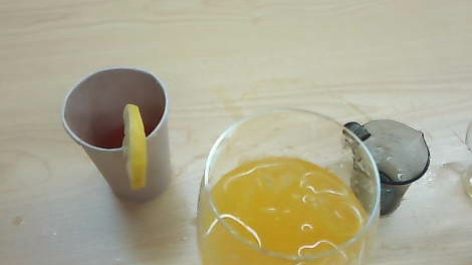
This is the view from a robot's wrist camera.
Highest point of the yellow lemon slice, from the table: 4.7 inches
